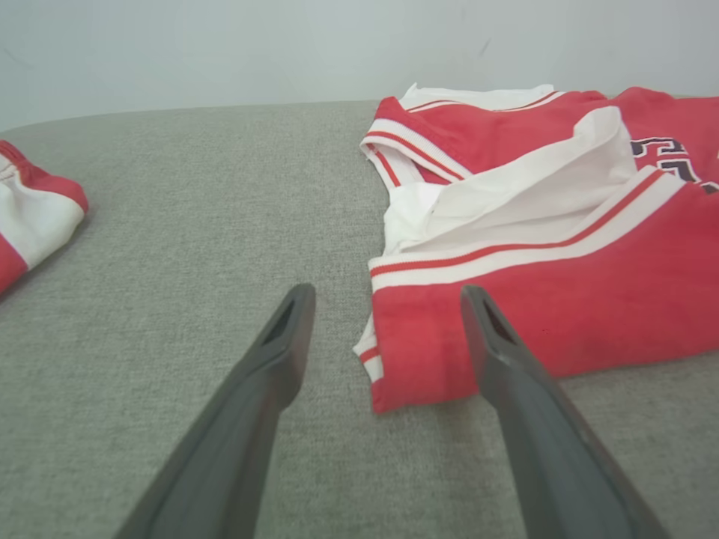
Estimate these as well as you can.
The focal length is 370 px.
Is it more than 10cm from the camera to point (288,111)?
Yes.
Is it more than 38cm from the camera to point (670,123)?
No.
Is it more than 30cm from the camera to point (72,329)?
No.
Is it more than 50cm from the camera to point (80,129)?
No.
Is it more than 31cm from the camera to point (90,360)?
No.
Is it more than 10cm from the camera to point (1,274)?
Yes.
